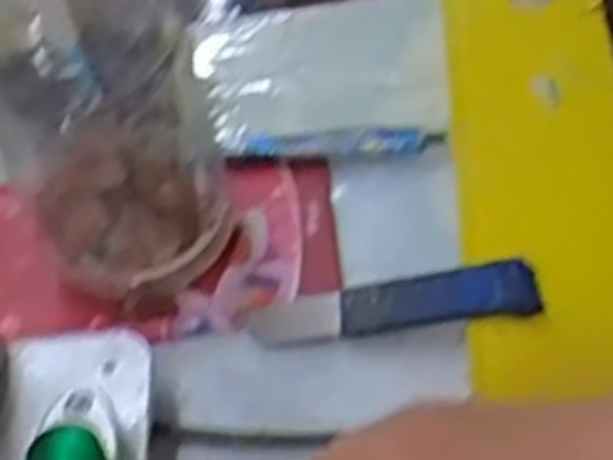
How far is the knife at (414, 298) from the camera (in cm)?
39.9
